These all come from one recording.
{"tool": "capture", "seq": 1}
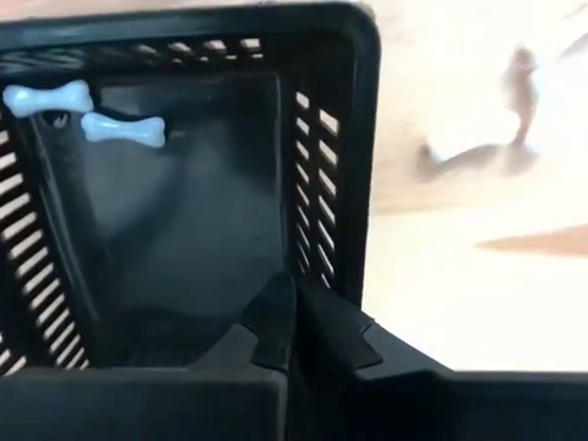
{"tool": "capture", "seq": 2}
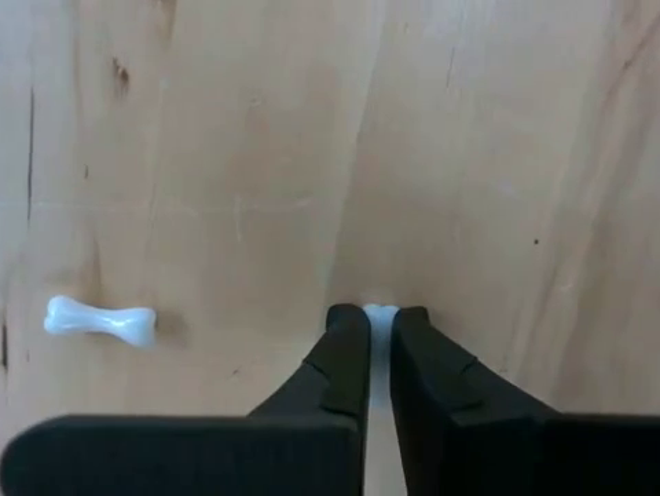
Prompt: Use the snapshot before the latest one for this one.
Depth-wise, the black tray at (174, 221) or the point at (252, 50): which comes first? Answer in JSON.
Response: {"estimate": "point at (252, 50)"}

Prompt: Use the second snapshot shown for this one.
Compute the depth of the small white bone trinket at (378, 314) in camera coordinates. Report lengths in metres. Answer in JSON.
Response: {"estimate_m": 0.089}

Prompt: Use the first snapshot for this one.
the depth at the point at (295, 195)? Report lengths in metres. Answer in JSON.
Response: {"estimate_m": 0.127}

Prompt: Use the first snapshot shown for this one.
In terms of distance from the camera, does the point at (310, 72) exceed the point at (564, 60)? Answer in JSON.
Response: {"estimate": false}

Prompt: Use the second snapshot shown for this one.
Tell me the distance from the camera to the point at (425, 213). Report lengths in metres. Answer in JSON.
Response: {"estimate_m": 0.083}

